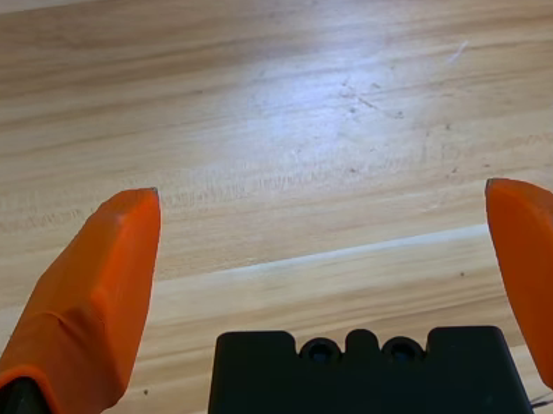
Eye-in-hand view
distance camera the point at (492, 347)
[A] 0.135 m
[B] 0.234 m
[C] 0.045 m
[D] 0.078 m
D
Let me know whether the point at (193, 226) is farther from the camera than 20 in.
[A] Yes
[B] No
B
